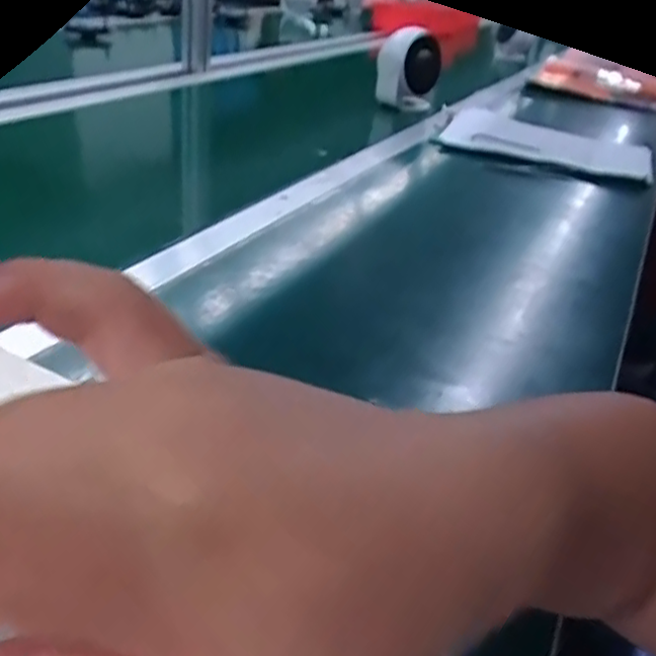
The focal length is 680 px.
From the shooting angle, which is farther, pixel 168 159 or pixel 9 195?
pixel 9 195

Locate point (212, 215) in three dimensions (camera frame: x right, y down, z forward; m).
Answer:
(-0.240, -0.234, 1.416)

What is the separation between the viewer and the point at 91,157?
5.161 feet

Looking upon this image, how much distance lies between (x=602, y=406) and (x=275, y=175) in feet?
3.722

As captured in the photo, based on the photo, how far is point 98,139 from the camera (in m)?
1.550

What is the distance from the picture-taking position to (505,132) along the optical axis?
1229mm

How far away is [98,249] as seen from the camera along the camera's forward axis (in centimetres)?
170.0

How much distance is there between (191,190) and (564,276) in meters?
0.928

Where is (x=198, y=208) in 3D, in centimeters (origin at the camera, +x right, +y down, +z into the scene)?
(-26.7, -24.8, 141.4)

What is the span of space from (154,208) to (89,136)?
24.0cm

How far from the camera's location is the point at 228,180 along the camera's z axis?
137.7 centimetres

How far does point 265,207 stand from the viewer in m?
0.719

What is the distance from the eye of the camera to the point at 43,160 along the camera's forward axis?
1.665m

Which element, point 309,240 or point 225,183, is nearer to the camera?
point 309,240

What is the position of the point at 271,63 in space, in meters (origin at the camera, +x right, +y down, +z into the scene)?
(-0.103, -0.483, 1.249)

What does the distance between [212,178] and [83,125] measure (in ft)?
1.317

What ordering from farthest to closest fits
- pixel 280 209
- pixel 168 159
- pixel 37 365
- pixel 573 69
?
1. pixel 573 69
2. pixel 168 159
3. pixel 280 209
4. pixel 37 365

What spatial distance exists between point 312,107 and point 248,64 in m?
0.142

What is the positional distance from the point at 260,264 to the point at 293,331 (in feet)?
0.237

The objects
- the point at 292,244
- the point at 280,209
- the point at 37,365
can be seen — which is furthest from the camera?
the point at 280,209

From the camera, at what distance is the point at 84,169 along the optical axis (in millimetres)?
1610

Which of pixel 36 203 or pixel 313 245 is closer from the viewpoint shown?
pixel 313 245

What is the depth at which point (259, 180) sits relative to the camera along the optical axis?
136.6 cm
